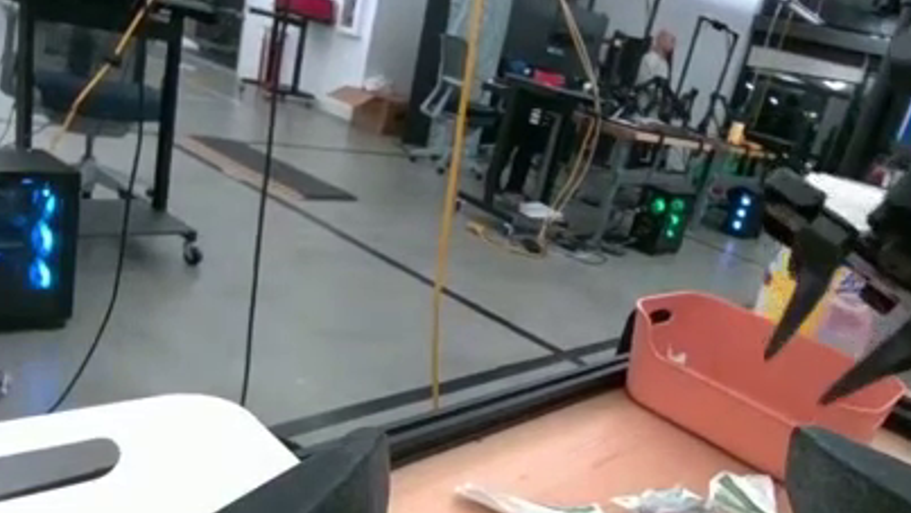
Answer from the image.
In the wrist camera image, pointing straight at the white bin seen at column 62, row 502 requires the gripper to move down.
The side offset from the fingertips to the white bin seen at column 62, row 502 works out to 18cm left.
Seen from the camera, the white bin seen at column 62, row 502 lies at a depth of 26cm.
